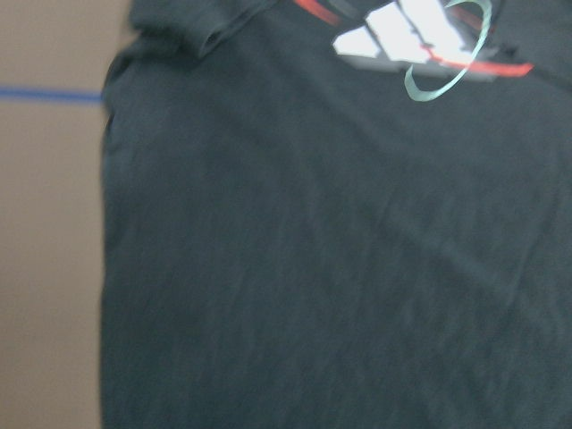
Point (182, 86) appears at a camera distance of 31.5 centimetres.
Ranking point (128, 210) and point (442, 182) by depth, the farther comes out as point (442, 182).
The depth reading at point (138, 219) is 28.5 centimetres.
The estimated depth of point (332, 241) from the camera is 31.0 centimetres.
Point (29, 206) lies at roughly 27.5 centimetres from the camera.
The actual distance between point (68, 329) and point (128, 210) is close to 8.4 centimetres.
